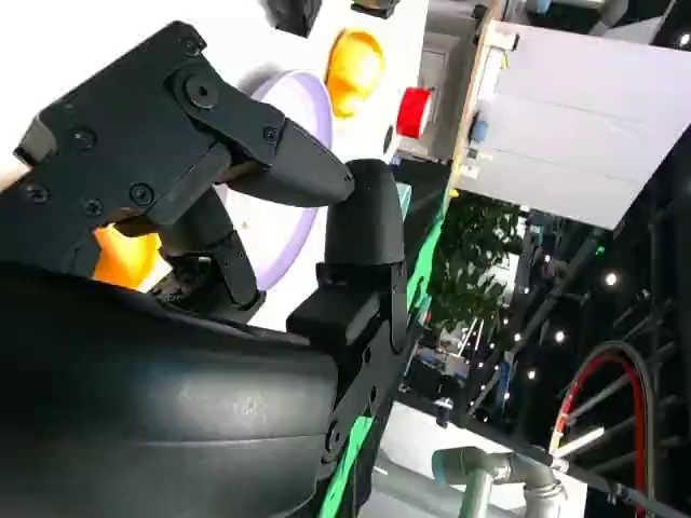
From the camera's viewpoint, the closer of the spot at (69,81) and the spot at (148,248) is the spot at (69,81).
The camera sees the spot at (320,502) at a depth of 0.81 m.
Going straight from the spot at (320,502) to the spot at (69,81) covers 0.83 m.
